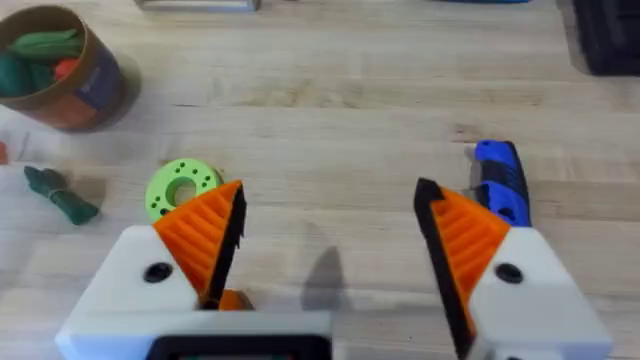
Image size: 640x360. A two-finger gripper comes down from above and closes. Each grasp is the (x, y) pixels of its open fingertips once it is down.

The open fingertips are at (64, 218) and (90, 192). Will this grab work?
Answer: Yes

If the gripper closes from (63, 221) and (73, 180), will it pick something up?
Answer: Yes

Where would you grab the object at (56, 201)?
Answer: [[50, 210], [77, 182]]

